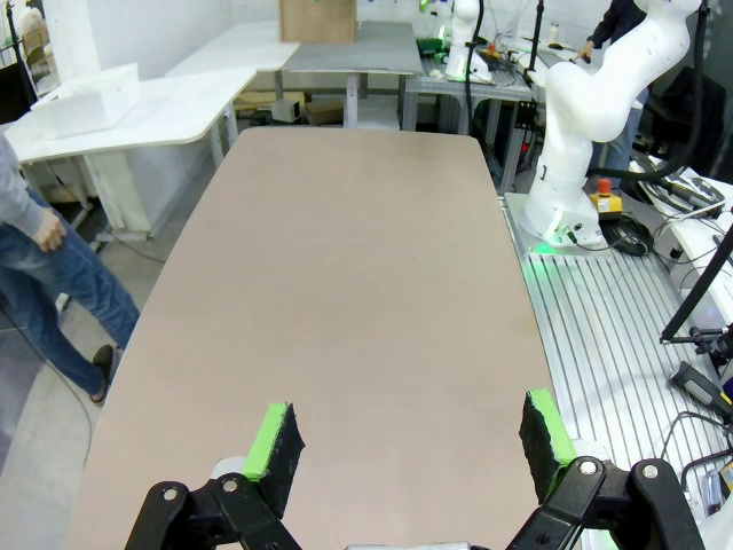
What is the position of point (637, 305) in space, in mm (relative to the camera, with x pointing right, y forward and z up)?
(602, 795, -49)

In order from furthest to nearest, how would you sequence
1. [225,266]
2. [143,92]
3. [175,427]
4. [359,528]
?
1. [143,92]
2. [225,266]
3. [175,427]
4. [359,528]

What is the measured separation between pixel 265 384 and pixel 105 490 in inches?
9.85

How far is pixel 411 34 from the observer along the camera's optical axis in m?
2.158

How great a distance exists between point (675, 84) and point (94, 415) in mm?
3815

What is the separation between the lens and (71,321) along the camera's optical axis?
1661 mm

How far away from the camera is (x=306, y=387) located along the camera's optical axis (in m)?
0.506

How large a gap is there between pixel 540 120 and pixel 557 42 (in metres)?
1.040

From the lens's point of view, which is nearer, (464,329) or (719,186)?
(464,329)

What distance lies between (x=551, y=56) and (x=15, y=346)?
3.373 meters

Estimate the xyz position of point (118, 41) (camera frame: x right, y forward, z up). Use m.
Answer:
(-1.189, 1.500, 1.154)

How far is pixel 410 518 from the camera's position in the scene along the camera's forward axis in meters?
0.395

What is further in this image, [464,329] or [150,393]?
[464,329]

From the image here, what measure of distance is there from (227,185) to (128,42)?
154.3cm

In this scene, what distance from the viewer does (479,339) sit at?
56.3cm

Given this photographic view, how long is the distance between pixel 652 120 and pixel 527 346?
8.823 ft

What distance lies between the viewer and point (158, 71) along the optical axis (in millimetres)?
1935

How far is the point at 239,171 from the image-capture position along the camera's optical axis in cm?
85.3

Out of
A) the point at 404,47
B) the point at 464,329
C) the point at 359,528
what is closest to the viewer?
the point at 359,528

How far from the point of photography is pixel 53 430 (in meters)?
1.282

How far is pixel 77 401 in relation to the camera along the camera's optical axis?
4.536 ft

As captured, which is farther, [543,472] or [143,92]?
[143,92]

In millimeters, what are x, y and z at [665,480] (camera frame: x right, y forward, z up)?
(70, 72, -46)
